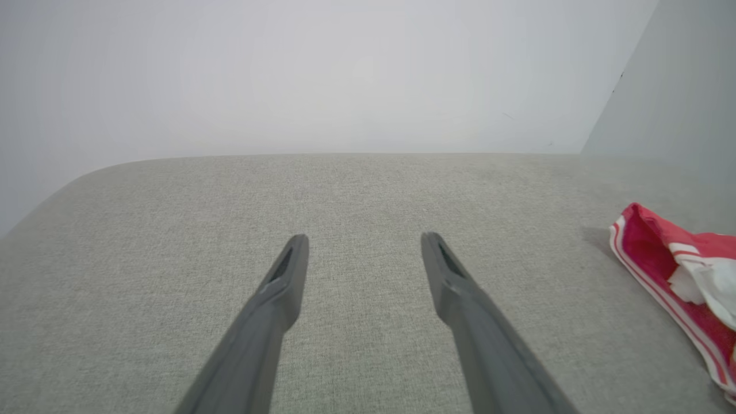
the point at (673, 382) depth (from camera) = 180 mm
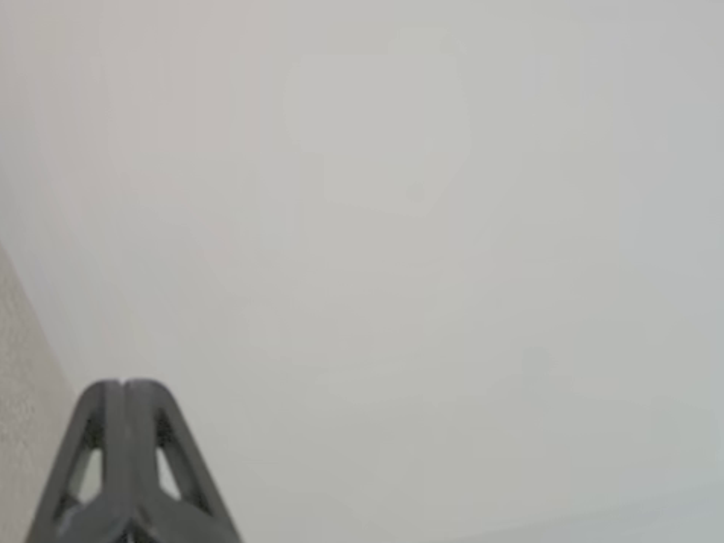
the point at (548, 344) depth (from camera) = 739 mm
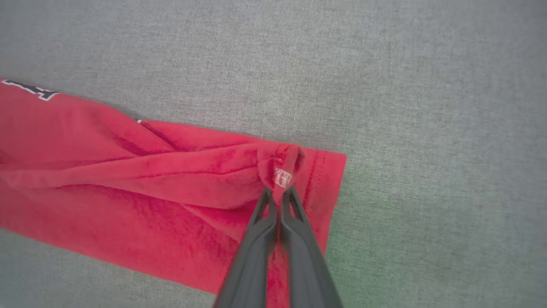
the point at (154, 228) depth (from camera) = 143 mm
